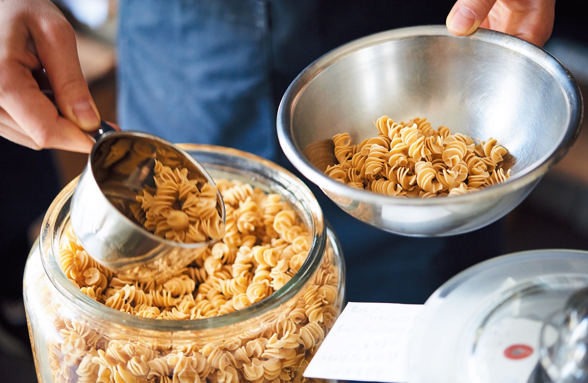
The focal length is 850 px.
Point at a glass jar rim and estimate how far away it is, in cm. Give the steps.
Pixel: (187, 324)
Opposite edges: (46, 273), (335, 242)
Apparent size = sqrt((335 - 46)^2 + (273 - 242)^2) = 291 px
Physical size: about 16.7 cm
Depth = focal length * physical size / apparent size = 850 * 16.7 / 291 = 48.8 cm
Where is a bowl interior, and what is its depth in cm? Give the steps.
Pixel: (438, 92)
Opposite edges: (290, 87), (579, 97)
Apparent size = sqrt((579 - 290)^2 + (97 - 87)^2) = 289 px
Physical size: about 18.2 cm
Depth = focal length * physical size / apparent size = 850 * 18.2 / 289 = 53.5 cm
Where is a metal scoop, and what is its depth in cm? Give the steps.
Pixel: (116, 202)
Opposite edges: (119, 131), (140, 279)
Apparent size = sqrt((140 - 119)^2 + (279 - 131)^2) = 149 px
Physical size: about 8.5 cm
Depth = focal length * physical size / apparent size = 850 * 8.5 / 149 = 48.5 cm
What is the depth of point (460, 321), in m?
0.43
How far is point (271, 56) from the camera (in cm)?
70.7
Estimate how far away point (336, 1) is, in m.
0.68
